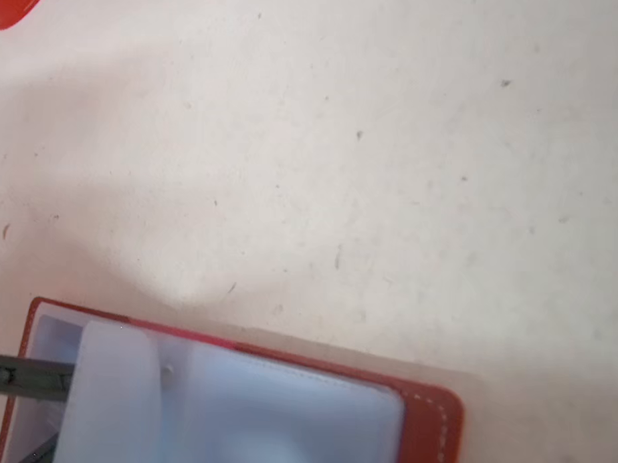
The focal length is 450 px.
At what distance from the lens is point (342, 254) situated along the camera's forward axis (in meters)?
0.14

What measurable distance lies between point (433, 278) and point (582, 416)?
0.04 meters

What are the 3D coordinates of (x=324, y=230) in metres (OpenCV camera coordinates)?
(0.003, 0.000, 0.147)

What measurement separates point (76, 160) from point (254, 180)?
0.326 feet

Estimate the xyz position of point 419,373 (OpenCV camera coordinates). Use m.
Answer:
(0.026, 0.034, 0.125)

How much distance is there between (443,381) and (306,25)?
122 millimetres

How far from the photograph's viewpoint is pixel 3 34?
267 millimetres

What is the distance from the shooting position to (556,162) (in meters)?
0.14

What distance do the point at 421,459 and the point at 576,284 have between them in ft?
0.17

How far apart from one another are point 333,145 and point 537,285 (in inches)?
2.58

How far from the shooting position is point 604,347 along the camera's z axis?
0.12 m

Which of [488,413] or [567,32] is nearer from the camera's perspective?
[488,413]

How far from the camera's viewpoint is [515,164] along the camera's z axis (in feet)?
0.45

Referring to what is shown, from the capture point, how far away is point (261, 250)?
0.497 feet

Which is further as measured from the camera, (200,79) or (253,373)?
(200,79)

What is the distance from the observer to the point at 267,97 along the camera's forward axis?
6.79 inches

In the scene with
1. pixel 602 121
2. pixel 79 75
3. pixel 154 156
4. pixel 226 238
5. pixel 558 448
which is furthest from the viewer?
pixel 79 75

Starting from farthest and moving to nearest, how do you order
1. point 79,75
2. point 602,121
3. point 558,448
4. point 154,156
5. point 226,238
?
point 79,75 → point 154,156 → point 226,238 → point 602,121 → point 558,448

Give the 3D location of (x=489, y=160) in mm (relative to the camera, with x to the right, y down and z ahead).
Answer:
(43, -16, 140)

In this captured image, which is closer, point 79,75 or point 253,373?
point 253,373

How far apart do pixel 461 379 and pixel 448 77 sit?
0.261ft

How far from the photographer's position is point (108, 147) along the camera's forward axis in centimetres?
19.5

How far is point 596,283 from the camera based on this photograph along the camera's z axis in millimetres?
123
